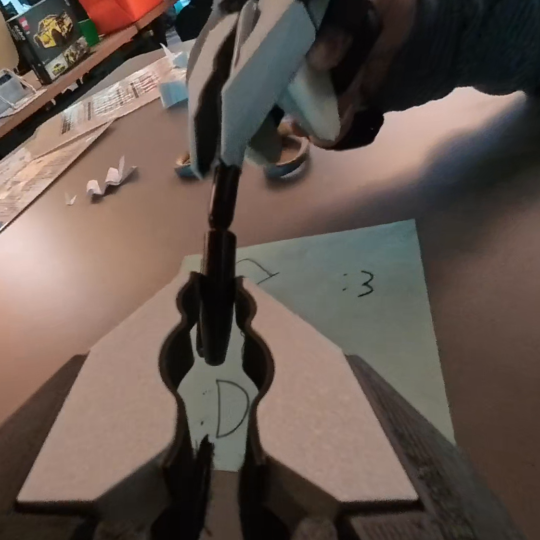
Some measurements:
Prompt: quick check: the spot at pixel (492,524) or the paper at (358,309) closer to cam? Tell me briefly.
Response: Going with the spot at pixel (492,524).

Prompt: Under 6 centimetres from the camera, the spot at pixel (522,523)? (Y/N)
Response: N.

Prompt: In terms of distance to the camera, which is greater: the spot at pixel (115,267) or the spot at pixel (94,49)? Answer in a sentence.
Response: The spot at pixel (94,49) is the more distant one.

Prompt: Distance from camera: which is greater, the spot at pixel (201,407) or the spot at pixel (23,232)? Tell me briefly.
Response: Farther: the spot at pixel (23,232)

